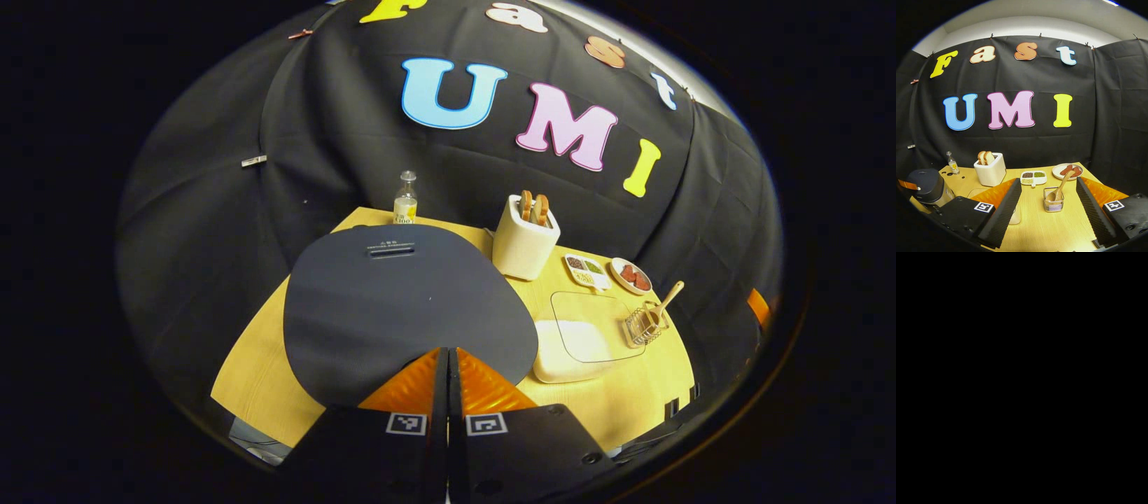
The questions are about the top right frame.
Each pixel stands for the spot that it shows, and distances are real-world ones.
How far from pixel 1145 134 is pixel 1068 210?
853mm

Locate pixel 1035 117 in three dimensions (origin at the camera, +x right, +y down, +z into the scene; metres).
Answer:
(0.106, -0.079, 0.909)

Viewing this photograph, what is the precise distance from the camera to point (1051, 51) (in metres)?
0.933

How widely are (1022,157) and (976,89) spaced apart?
0.748 meters

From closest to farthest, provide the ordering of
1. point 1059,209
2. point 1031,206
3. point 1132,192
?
1. point 1059,209
2. point 1031,206
3. point 1132,192

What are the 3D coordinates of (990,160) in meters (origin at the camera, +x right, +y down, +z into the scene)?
(-0.193, 0.221, 0.610)

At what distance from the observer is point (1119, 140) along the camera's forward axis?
2.357 ft

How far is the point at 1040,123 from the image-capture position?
3.000 ft

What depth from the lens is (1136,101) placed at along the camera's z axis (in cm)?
56.6

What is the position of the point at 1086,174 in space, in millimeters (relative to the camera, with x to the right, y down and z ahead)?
(387, 351, 564)

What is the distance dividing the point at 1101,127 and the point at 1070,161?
49.5 cm

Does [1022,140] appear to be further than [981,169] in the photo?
Yes

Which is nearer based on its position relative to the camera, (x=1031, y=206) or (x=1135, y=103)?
(x=1031, y=206)

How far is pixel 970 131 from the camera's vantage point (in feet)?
2.838

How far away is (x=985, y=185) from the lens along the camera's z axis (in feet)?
1.901

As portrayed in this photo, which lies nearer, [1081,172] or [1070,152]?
[1081,172]

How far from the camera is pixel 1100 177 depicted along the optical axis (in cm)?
83.3

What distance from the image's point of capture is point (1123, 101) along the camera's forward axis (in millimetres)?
692

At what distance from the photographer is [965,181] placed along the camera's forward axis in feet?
1.987

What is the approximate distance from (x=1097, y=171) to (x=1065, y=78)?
3.689 feet

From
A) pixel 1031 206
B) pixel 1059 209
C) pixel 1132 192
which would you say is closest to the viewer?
pixel 1059 209

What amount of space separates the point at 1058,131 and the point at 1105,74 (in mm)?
933

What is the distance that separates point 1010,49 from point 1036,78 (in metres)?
0.440
